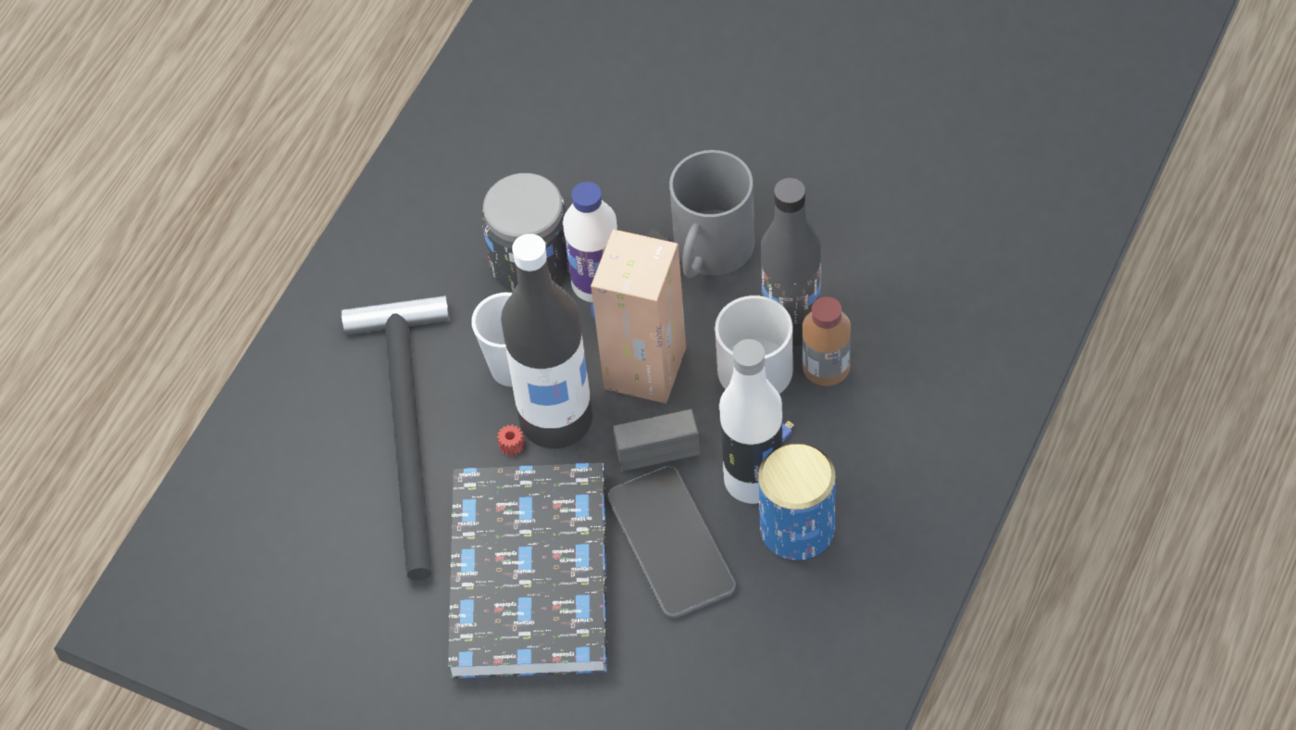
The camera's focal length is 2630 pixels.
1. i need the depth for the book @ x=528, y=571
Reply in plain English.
Close to 8.5 ft.
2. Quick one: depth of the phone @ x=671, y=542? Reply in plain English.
Roughly 8.6 ft.
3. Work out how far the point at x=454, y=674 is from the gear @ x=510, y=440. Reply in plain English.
They're about 0.9 ft apart.
